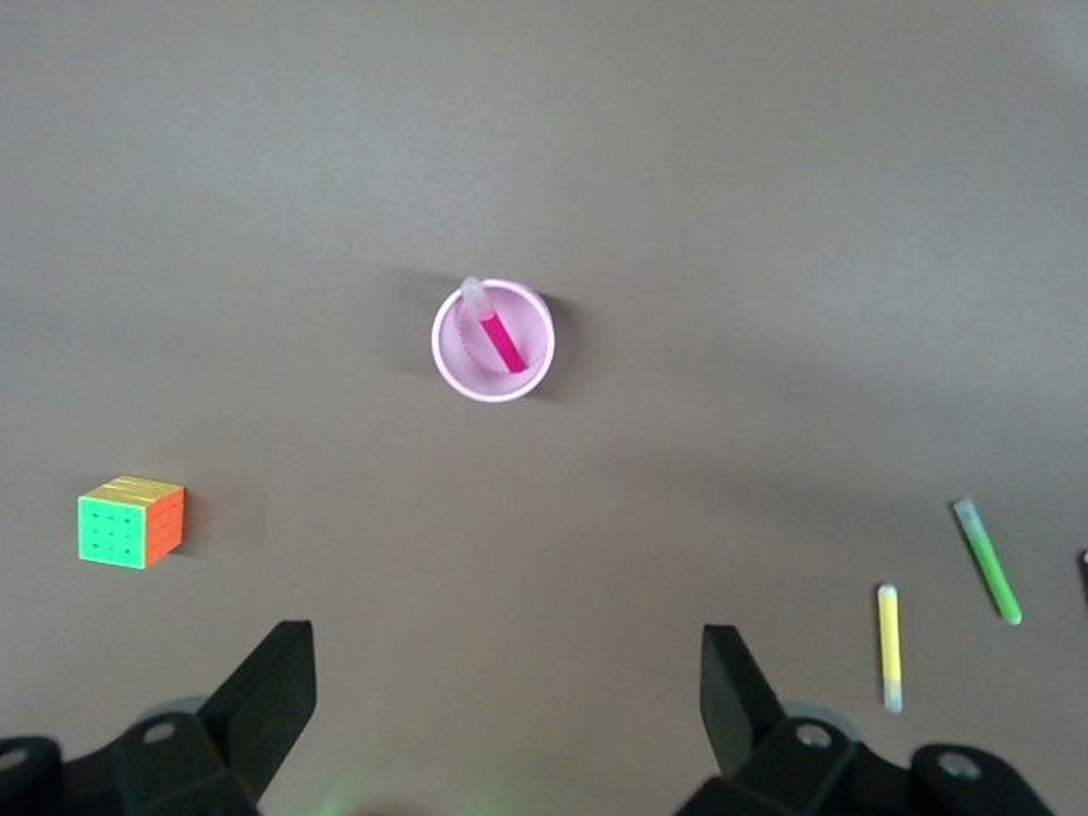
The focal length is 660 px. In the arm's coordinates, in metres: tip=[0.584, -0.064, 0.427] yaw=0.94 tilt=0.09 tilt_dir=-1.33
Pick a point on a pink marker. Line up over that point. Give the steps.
Pink marker: pixel (481, 306)
Spot straight below the gripper: (565, 410)
Error right in the image ~ -0.054 m
Error up in the image ~ 0.091 m
Image right, in the arm's axes = (cos(yaw), sin(yaw)) = (cos(0.94), sin(0.94)) = (0.590, 0.808)
Image up, in the arm's axes = (-sin(yaw), cos(yaw)) = (-0.808, 0.590)
Move = error right * image right + error up * image up = -0.054 * (0.590, 0.808) + 0.091 * (-0.808, 0.590) = (-0.105, 0.010) m
Goal = tip + move = (0.584, -0.064) + (-0.105, 0.010) = (0.479, -0.054) m
Distance to move = sqrt((-0.105)**2 + 0.010**2) = 0.105 m
Lined up before moving (within 0.02 m)? 0.105 >= 0.02, so no
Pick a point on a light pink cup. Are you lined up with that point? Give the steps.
Light pink cup: pixel (470, 364)
Spot straight below the gripper: (565, 410)
Error right in the image ~ -0.078 m
Error up in the image ~ 0.044 m
Image right, in the arm's axes = (cos(yaw), sin(yaw)) = (cos(0.94), sin(0.94)) = (0.590, 0.808)
Image up, in the arm's axes = (-sin(yaw), cos(yaw)) = (-0.808, 0.590)
Move = error right * image right + error up * image up = -0.078 * (0.590, 0.808) + 0.044 * (-0.808, 0.590) = (-0.082, -0.037) m
Goal = tip + move = (0.584, -0.064) + (-0.082, -0.037) = (0.502, -0.101) m
Distance to move = sqrt((-0.082)**2 + (-0.037)**2) = 0.090 m
Lined up (within 0.02 m)? 0.090 >= 0.02, so no
